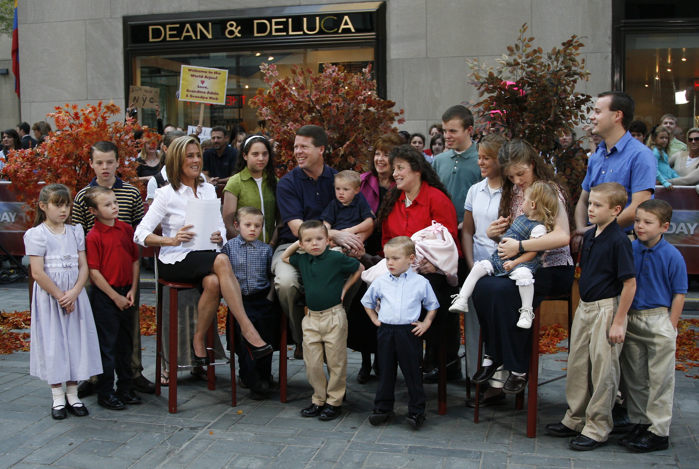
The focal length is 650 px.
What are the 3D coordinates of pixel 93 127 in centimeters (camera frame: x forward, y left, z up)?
(630, 249, 105)

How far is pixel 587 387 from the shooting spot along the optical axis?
425 cm

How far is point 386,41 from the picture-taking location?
11836 millimetres

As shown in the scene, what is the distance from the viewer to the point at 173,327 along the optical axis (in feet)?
15.8

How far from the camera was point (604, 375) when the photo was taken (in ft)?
13.4

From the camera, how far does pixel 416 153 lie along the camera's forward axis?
16.6ft

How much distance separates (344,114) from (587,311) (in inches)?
113

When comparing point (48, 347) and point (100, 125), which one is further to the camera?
point (100, 125)

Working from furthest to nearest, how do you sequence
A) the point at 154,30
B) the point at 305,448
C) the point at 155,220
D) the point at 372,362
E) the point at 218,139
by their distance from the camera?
the point at 154,30, the point at 218,139, the point at 372,362, the point at 155,220, the point at 305,448

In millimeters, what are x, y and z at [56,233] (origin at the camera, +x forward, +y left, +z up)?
(4805, 2171, 6)

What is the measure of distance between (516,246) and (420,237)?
757 millimetres

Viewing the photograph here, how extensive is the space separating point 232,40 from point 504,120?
7827 mm

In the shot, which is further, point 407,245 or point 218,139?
point 218,139

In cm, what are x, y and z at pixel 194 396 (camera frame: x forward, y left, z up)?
(524, 125, -131)

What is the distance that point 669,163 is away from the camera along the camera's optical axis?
9406 millimetres

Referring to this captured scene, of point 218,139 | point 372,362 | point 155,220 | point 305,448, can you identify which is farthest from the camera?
point 218,139

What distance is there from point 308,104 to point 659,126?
6308 mm

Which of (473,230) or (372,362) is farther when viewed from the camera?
(372,362)

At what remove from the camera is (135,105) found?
35.9 ft

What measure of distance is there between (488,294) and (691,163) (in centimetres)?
607

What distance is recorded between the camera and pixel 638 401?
4.24m

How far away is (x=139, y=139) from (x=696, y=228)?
704 centimetres

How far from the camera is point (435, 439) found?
4.33 m
